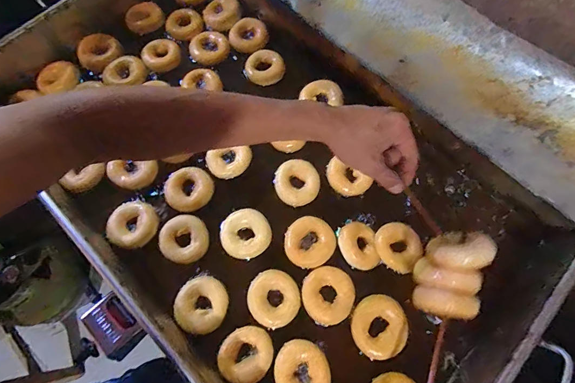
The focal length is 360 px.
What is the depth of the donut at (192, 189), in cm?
57.5
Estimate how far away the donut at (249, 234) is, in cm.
54.4
